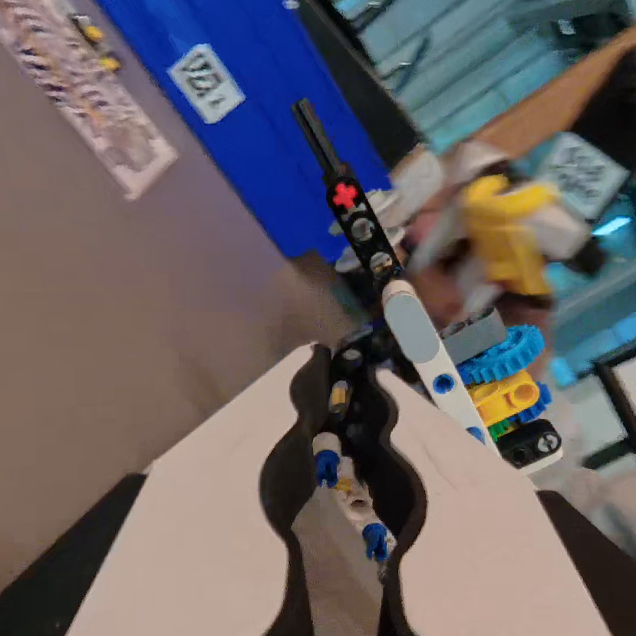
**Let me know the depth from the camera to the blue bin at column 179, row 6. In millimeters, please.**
446 millimeters

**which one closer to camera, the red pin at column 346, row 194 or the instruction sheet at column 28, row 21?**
the red pin

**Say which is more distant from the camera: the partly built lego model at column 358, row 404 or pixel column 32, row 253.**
pixel column 32, row 253

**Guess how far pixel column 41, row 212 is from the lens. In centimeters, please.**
23.4 centimeters

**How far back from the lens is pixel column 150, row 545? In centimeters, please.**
8.1 centimeters

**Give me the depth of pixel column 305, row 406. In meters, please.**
0.118 meters

